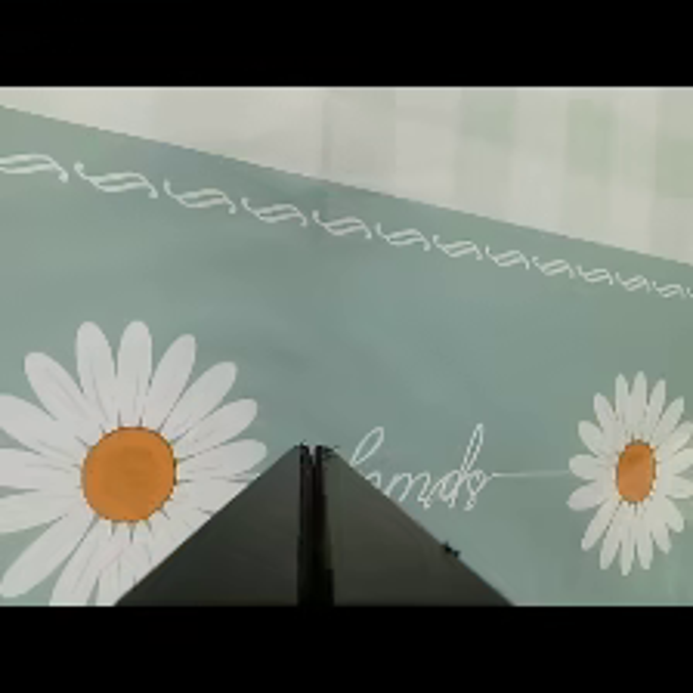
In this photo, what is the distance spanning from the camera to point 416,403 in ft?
1.209

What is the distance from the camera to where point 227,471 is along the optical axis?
0.318 m

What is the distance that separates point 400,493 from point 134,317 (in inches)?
6.17

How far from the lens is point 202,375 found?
311 mm

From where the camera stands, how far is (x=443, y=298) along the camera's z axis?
0.375 metres

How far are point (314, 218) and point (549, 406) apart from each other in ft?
0.583

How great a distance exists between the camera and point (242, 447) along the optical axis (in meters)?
0.321

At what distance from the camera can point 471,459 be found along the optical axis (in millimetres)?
388

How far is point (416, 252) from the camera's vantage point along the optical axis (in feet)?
1.198

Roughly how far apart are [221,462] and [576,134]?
27.2 centimetres

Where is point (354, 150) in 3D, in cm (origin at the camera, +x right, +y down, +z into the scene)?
(1.4, -9.7, 34.4)

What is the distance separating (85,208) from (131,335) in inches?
2.04

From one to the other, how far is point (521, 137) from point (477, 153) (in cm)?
3.2

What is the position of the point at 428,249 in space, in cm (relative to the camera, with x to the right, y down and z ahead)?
(5.2, -5.4, 36.9)

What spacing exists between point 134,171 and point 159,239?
2.8 centimetres

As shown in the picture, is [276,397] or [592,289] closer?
[276,397]

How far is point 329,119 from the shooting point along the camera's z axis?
33.7 centimetres

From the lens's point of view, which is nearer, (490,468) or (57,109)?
(57,109)

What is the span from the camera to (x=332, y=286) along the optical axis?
1.122 ft

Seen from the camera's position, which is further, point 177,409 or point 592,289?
point 592,289

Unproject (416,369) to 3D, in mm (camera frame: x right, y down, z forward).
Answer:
(46, 6, 368)
